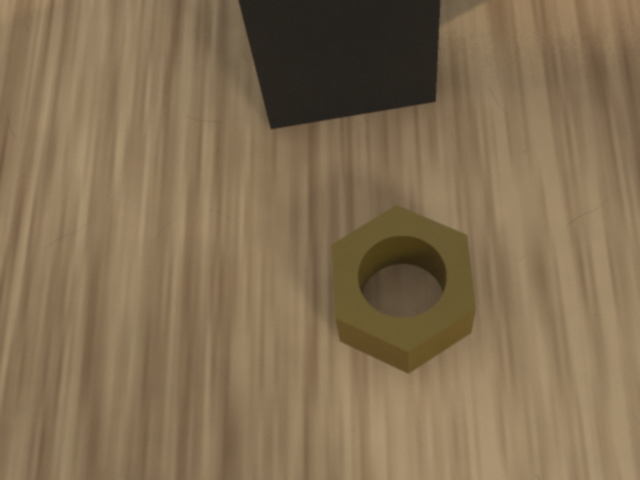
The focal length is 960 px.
Tell me the distance from the camera to the nut near (410, 248). Reply in plain English. Answer: Close to 0.280 metres.
i need the depth for point (429, 57)
Reply in plain English. Answer: Around 0.290 metres.
Estimate the camera's range to point (420, 6). Reply in plain English. Answer: Around 0.268 metres.
What's the length of the vector from the nut near (410, 248) to point (416, 223)? Reply in plain English. Answer: Straight line: 0.009 metres.
I'm wondering how far point (429, 57) is from point (350, 300). Reply in plain English. Answer: Roughly 0.080 metres in a straight line.
how far away is point (416, 223) from the camera in this shot
Reply in plain English. Answer: I'd say 0.274 metres.
Please estimate how far point (434, 20) lies from point (413, 29). Reply in plain English. Answer: Around 0.007 metres, point to point.
